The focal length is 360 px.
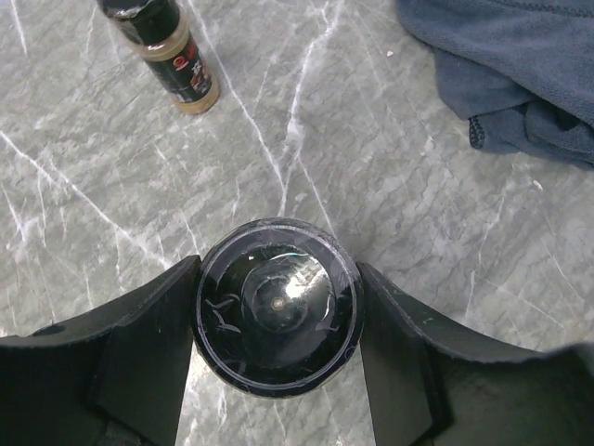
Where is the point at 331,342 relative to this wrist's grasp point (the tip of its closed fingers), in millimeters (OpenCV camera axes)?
(18, 22, -25)

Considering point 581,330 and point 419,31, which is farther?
point 419,31

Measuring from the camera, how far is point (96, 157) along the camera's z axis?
11.30 inches

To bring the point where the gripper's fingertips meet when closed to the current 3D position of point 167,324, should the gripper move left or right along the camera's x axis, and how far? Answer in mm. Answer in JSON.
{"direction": "left", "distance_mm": 31}

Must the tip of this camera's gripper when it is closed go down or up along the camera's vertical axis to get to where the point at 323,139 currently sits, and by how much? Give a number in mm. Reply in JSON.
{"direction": "up", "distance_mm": 84}

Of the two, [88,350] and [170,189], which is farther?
[170,189]

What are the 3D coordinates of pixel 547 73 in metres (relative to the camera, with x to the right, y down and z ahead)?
(0.157, -0.095, 0.225)

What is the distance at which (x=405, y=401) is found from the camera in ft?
0.261

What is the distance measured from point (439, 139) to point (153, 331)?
25.2 centimetres

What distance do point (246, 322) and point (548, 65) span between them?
0.245 m

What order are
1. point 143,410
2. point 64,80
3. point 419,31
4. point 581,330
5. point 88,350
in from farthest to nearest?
point 64,80, point 419,31, point 581,330, point 143,410, point 88,350

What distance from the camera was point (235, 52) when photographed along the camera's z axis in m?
0.302

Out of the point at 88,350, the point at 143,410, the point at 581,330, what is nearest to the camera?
the point at 88,350

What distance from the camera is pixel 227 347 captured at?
0.125 m

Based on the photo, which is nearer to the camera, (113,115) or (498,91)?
(498,91)

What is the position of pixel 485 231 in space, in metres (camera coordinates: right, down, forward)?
(0.137, 0.005, 0.260)

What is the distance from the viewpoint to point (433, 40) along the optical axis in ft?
0.890

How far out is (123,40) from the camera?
0.310 m

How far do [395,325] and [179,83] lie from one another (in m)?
0.232

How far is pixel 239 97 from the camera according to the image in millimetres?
293

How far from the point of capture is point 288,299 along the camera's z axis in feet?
0.417

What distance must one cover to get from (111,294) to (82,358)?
0.736 feet

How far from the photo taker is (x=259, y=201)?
273mm

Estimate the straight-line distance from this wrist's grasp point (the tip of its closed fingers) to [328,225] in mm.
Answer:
123

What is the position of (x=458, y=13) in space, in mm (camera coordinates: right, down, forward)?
(122, -159, 269)

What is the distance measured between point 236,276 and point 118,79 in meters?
0.256
